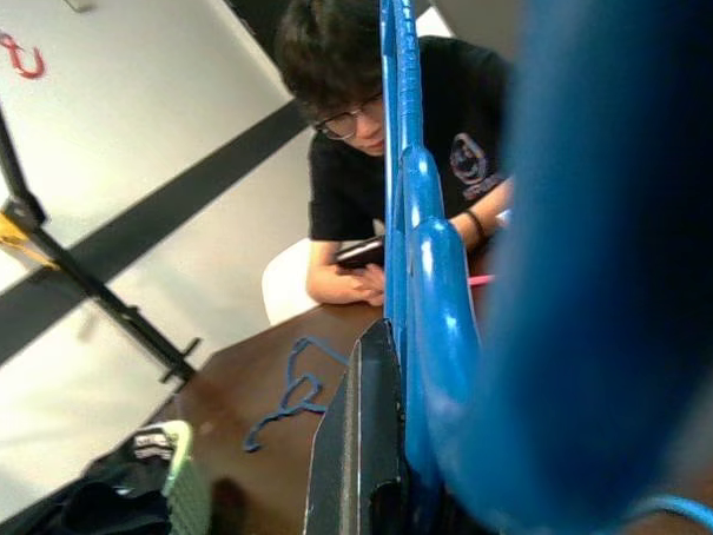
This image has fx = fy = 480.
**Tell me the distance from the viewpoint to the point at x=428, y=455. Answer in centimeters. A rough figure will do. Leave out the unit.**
6

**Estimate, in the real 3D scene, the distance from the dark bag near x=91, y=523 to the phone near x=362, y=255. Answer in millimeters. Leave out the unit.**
369

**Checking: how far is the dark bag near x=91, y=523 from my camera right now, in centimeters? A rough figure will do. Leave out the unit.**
38

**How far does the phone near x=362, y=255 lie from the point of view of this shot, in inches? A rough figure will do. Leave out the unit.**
23

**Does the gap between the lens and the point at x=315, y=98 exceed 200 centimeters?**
nope

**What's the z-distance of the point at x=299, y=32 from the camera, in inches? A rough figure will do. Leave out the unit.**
25

